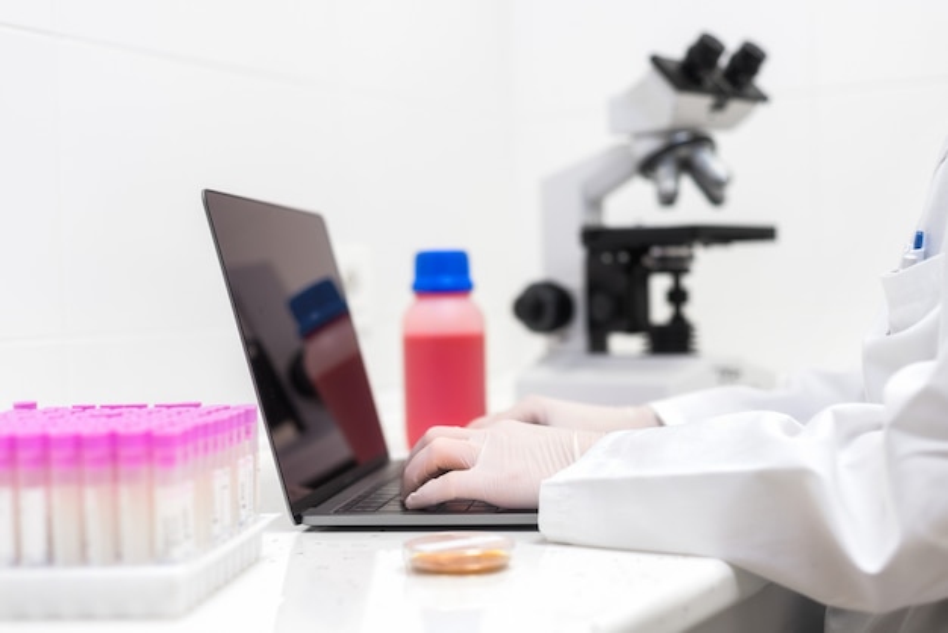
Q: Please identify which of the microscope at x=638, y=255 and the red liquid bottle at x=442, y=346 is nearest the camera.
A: I'd say the red liquid bottle.
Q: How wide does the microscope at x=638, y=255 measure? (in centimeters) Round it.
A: 23 centimeters, roughly.
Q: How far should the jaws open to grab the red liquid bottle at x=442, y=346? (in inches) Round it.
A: Roughly 3 inches.
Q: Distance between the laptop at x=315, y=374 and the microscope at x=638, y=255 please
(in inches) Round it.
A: The distance is about 21 inches.
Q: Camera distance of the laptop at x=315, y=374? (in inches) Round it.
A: It's 48 inches away.
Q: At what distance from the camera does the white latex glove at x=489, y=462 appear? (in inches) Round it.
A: Close to 42 inches.
